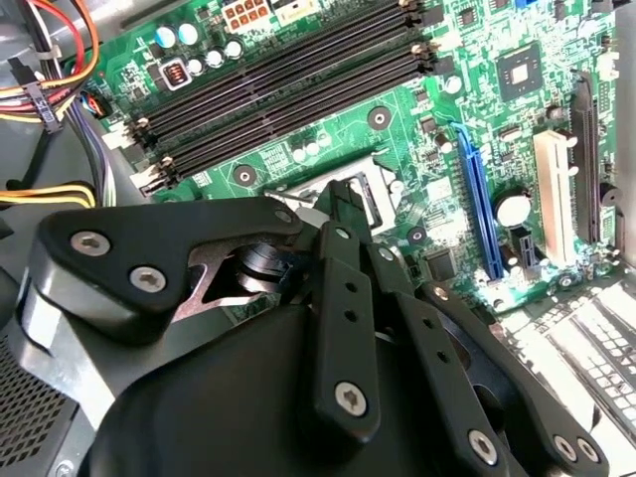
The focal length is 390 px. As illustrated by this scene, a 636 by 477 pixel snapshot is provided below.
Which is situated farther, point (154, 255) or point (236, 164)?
point (236, 164)

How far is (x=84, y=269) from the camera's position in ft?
0.219

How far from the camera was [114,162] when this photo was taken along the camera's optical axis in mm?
203

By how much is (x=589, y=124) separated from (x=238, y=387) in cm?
21.6

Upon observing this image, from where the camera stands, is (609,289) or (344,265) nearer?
(344,265)

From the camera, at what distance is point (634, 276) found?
0.822ft

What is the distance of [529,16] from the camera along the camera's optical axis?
0.585 feet

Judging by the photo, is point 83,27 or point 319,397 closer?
point 319,397

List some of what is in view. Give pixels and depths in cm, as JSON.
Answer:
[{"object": "cpu socket", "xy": [378, 194], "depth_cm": 21.2}]

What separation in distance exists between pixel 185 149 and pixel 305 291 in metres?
0.119

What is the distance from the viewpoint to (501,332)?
0.245 metres

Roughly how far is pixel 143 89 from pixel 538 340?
0.263 metres

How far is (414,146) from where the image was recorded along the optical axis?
0.674ft

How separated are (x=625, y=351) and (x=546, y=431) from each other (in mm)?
188

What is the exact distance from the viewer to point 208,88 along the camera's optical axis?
0.577ft

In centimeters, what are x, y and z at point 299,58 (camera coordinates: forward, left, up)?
(17.4, 0.8, 7.9)

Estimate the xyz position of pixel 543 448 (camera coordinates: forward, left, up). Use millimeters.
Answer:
(81, -47, -44)

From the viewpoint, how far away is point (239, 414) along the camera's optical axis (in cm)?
6.1
